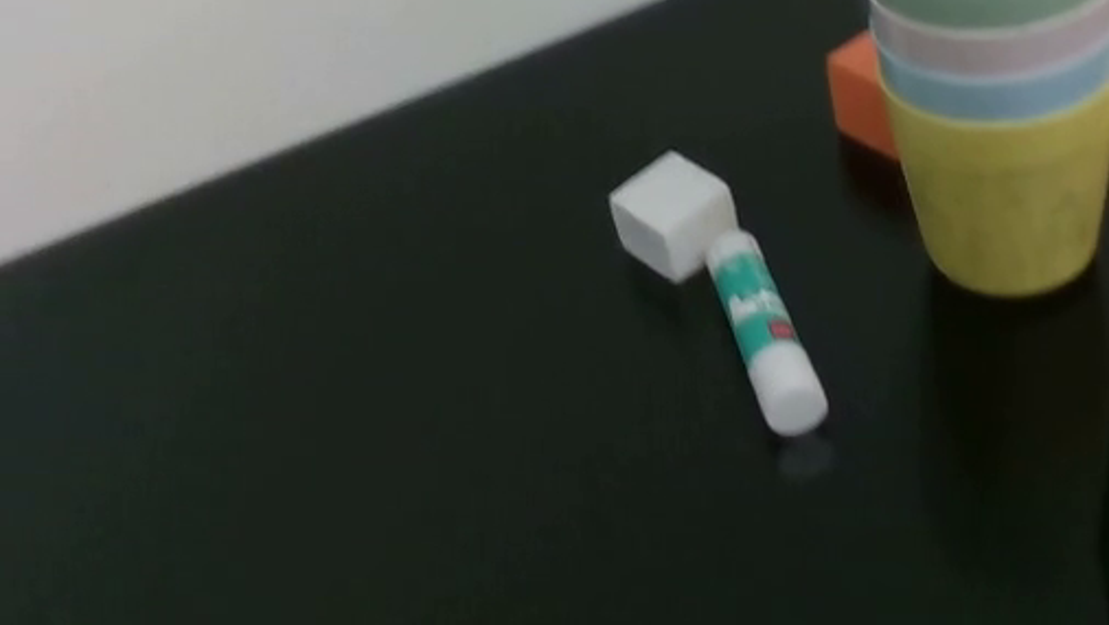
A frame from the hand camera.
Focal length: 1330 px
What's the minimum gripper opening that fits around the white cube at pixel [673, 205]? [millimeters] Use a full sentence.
The real-world width of the white cube at pixel [673, 205] is close to 40 millimeters.

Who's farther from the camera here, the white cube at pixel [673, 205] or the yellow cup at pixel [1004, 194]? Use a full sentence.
Of the white cube at pixel [673, 205] and the yellow cup at pixel [1004, 194], the camera is farther from the white cube.

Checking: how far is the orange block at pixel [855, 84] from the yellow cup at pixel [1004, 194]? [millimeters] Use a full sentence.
The direct distance between the orange block at pixel [855, 84] and the yellow cup at pixel [1004, 194] works out to 115 millimeters.

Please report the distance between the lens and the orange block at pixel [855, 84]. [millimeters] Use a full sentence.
The orange block at pixel [855, 84] sits 521 millimeters from the camera.

